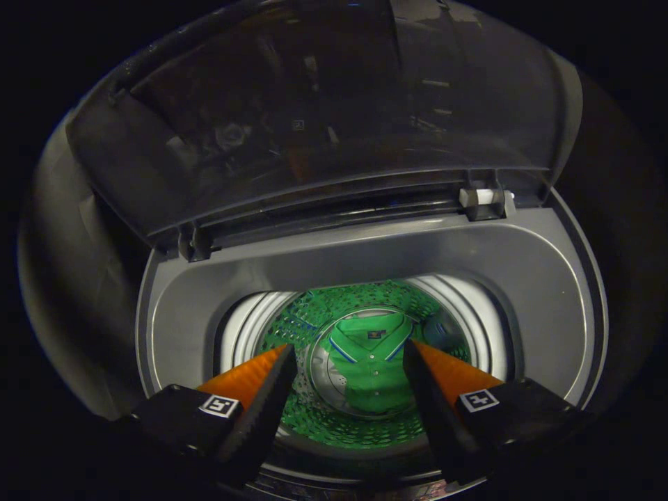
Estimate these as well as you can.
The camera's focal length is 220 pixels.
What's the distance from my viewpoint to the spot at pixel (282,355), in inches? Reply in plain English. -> Measured from the camera, the spot at pixel (282,355) is 5.1 in away.
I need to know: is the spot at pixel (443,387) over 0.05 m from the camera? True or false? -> True.
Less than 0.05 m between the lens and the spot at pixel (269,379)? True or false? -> False.
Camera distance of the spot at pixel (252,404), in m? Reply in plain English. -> The z-distance from the camera to the spot at pixel (252,404) is 0.071 m.
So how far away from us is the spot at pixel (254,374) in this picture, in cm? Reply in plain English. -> The spot at pixel (254,374) is at a depth of 10.2 cm.
